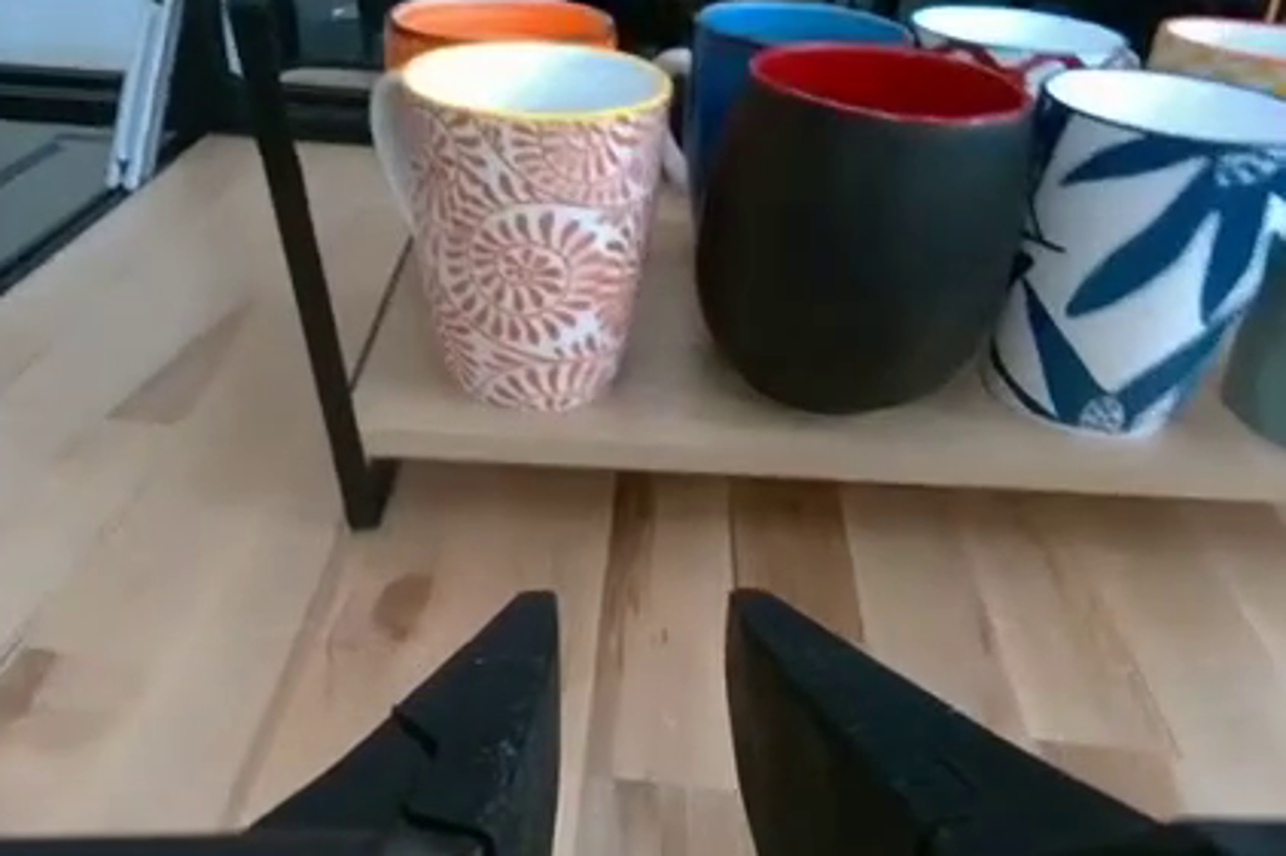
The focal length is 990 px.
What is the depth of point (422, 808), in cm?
6.1
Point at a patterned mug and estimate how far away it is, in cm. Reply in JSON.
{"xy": [519, 123], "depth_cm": 27.0}
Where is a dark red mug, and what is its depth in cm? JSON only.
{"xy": [870, 172], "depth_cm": 28.1}
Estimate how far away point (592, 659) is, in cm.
31.3
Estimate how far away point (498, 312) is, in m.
0.311
